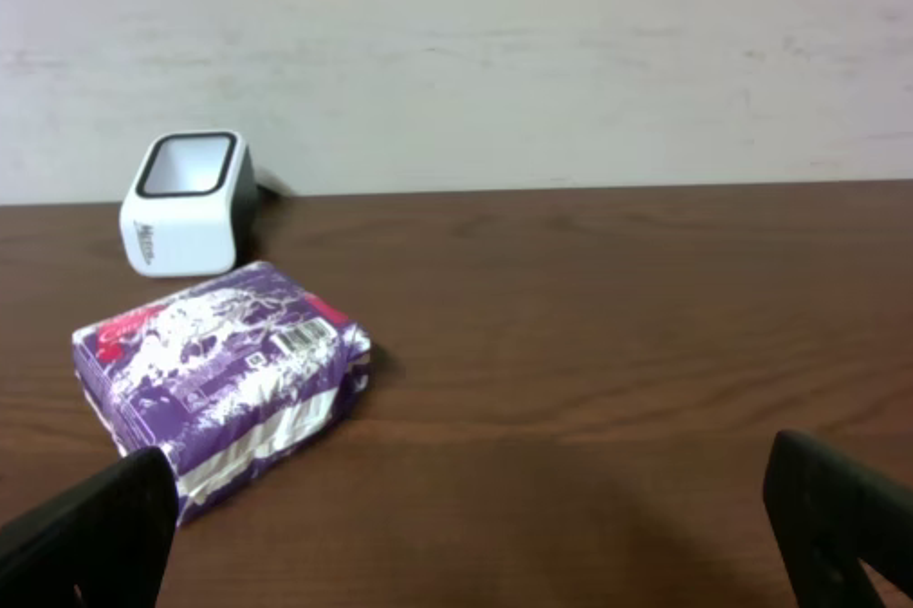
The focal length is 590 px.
Is the purple-and-white packet at (221, 372) to the left of the tool center point of the end effector? Answer yes or no.
=> Yes.
Determine whether the barcode at (309, 334) must move left or right to become horizontally centred in the image.
=> Right.
Quick check: if the gripper pushes 13 centimeters straight ahead, do the fingertips stop short of the barcode at (309, 334)? Answer yes or no.
=> Yes.
